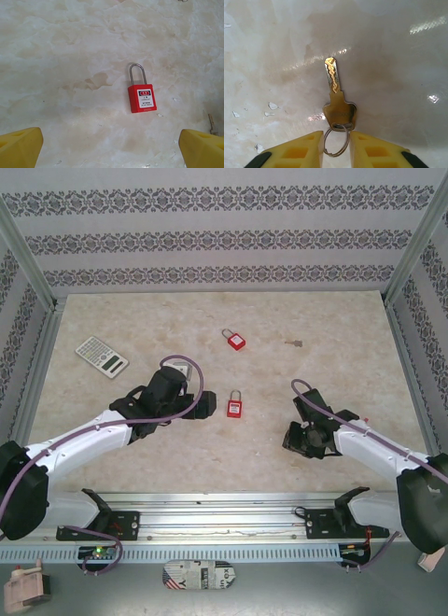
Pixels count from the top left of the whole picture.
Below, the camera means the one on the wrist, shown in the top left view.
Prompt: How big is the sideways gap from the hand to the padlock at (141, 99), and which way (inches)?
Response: 2.0 in right

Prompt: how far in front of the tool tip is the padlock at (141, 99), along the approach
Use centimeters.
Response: roughly 12.2 cm

